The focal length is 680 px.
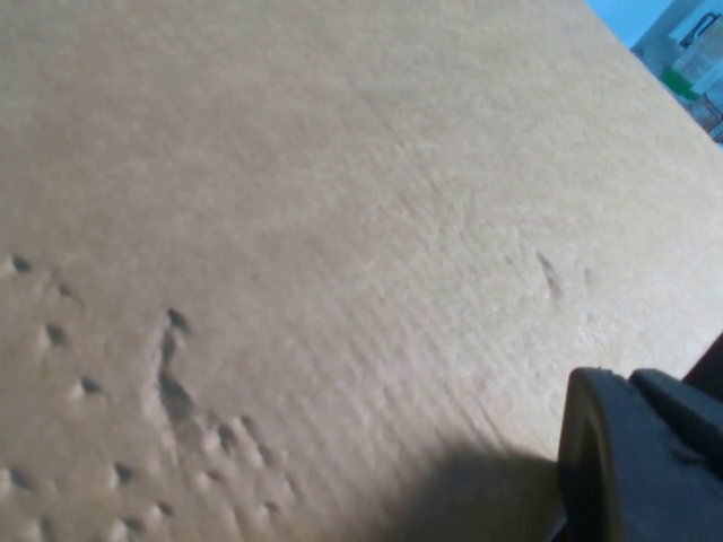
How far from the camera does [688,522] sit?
75mm

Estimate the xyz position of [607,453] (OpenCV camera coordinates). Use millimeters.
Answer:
(32, 22, 89)

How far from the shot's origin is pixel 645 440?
0.092 metres

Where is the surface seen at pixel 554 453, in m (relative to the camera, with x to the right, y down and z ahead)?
(0.035, 0.030, 0.119)

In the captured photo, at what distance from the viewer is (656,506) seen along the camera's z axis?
7.8 centimetres

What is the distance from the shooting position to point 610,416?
9.8cm

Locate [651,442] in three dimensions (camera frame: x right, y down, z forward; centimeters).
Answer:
(4.0, 2.2, 9.2)

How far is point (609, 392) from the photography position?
10.5 cm

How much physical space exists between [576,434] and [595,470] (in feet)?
0.046

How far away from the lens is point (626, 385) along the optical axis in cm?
11.3

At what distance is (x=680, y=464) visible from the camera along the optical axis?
0.087 metres

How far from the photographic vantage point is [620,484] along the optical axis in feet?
0.266

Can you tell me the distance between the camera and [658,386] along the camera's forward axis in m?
0.103
